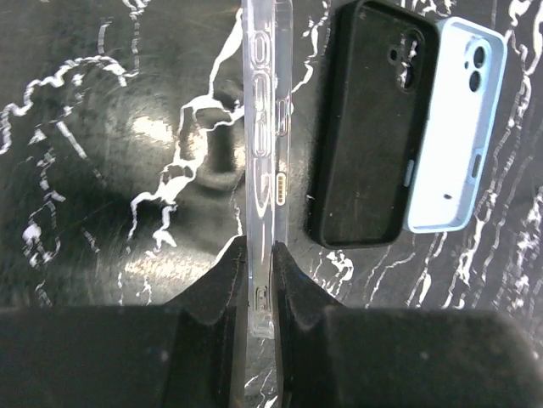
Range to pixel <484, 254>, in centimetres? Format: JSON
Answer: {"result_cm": 32.6}
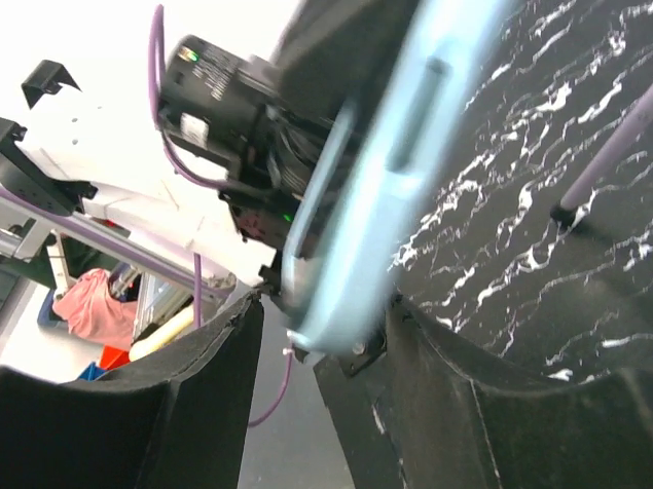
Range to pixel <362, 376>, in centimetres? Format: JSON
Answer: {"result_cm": 46.9}
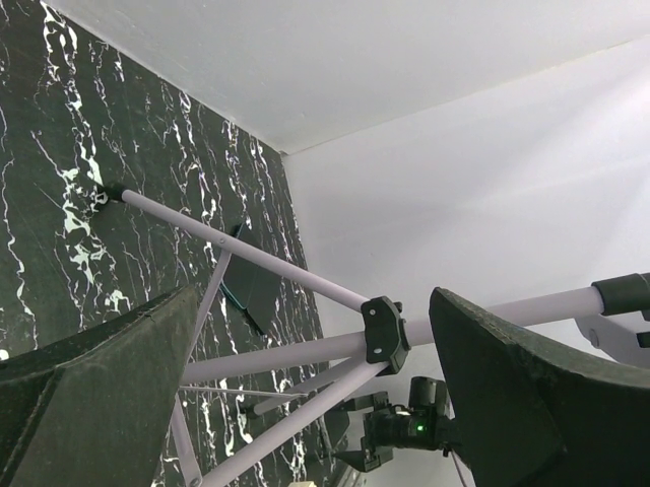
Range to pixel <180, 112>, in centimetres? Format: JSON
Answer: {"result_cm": 60.0}
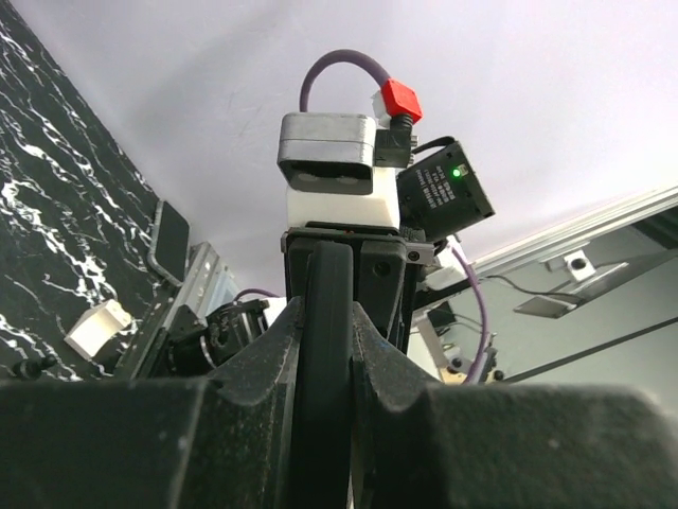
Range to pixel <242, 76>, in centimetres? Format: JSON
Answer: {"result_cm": 63.3}
